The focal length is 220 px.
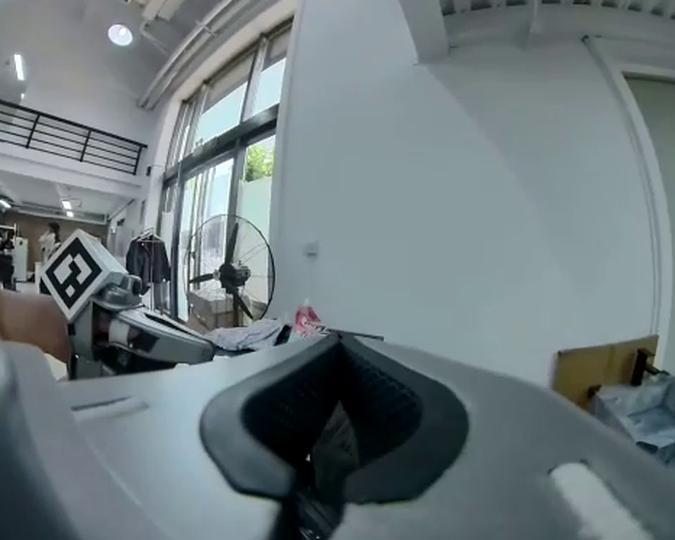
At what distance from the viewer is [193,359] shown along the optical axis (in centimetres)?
19.1

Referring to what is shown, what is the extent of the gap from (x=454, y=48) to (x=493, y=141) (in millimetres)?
661

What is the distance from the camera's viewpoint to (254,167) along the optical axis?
205.8cm

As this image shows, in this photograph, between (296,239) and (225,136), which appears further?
(225,136)

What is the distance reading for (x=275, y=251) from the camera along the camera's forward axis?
1.49 metres

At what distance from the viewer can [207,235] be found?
248.3 cm

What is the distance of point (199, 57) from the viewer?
227.5cm

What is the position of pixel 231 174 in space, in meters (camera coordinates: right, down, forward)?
(-1.229, -1.055, 2.203)

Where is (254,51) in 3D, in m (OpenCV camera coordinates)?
(-1.299, -3.206, 2.187)

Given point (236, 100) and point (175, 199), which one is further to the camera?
point (175, 199)

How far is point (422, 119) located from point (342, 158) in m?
0.51

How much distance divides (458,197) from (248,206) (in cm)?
194.3

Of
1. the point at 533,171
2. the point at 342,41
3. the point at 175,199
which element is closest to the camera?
the point at 533,171

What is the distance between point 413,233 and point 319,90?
123.9 cm

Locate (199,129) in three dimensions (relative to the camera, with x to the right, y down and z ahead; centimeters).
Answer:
(-230.1, -220.1, 277.3)

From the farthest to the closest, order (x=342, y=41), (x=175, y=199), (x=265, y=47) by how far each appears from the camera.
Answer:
(x=175, y=199)
(x=265, y=47)
(x=342, y=41)

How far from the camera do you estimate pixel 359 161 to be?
3.751 feet

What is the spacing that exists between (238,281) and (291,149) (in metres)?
0.98

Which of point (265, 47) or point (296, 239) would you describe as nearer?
point (296, 239)

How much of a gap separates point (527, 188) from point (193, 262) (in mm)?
3317

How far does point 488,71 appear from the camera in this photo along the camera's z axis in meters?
0.72

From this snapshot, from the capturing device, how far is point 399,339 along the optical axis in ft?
3.60

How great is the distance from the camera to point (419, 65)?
2.934 feet
